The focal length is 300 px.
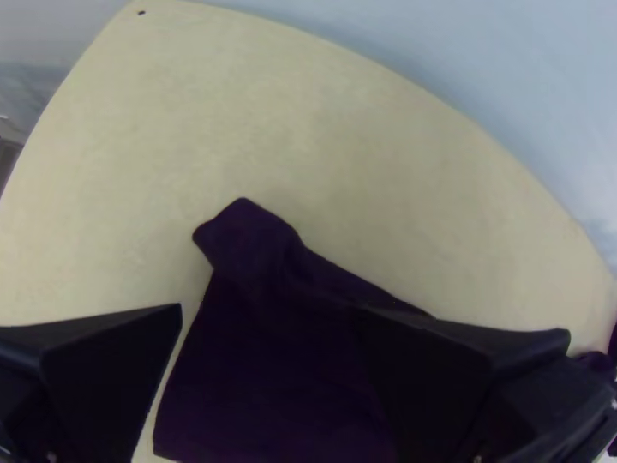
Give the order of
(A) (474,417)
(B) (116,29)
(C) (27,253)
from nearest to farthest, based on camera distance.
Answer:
(A) (474,417)
(C) (27,253)
(B) (116,29)

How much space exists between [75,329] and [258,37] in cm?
23.2

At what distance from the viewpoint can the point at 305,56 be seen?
0.20m

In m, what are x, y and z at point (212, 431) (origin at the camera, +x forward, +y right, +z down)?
(0.132, -0.050, 0.113)

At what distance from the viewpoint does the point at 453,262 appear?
20.9 cm

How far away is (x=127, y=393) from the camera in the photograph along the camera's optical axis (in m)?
0.06

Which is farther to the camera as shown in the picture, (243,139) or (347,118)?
(347,118)

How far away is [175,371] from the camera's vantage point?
0.437 ft

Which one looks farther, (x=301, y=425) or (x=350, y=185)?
(x=350, y=185)

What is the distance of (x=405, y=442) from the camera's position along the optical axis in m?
0.07

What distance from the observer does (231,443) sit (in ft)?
0.44

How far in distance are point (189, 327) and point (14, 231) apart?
141mm

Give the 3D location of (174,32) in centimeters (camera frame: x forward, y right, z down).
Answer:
(17.8, -10.0, -16.1)

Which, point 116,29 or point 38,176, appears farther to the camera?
point 116,29

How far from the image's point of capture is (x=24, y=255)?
0.403 feet

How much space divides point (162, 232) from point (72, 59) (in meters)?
0.35

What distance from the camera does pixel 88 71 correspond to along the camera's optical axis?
15.4 cm

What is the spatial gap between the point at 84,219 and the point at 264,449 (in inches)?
6.96

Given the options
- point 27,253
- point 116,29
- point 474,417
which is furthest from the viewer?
point 116,29

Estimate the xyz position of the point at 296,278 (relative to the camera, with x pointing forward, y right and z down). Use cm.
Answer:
(14.9, -0.6, 2.4)

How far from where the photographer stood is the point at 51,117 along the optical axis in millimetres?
141

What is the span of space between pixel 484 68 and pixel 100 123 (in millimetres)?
316

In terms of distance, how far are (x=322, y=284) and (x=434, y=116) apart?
0.18 m
